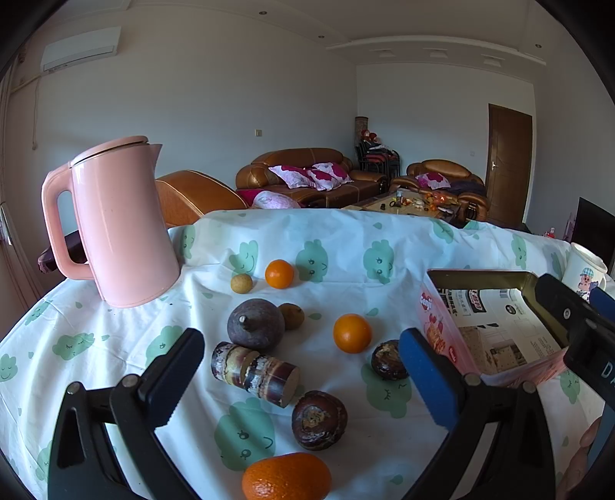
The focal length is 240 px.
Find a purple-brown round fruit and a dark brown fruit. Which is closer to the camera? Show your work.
Purple-brown round fruit: at (255, 325), depth: about 18.1 cm
Dark brown fruit: at (319, 415), depth: about 12.5 cm
Depths: 12.5 < 18.1
Answer: dark brown fruit
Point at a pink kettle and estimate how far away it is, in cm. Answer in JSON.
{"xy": [133, 266], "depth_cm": 24.9}
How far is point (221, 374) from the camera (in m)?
0.16
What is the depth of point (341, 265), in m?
0.32
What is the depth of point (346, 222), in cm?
33.7
